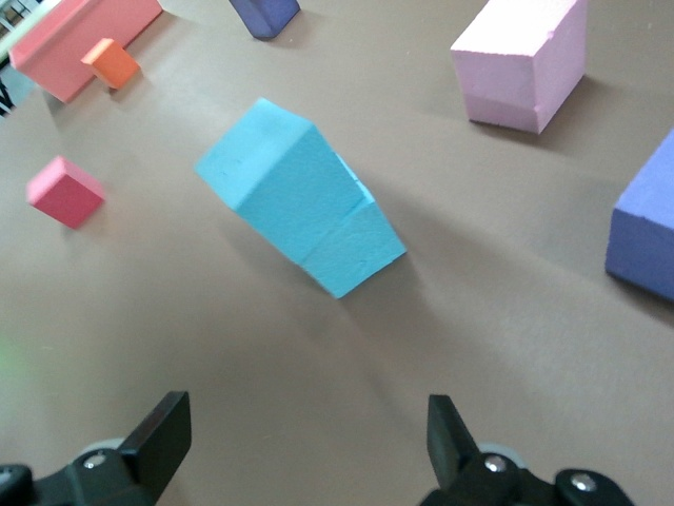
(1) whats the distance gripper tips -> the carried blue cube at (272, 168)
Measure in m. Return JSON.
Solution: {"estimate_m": 0.109}
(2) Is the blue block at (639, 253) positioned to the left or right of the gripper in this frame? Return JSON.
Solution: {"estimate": "right"}
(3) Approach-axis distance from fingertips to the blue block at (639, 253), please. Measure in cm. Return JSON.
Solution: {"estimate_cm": 3.0}
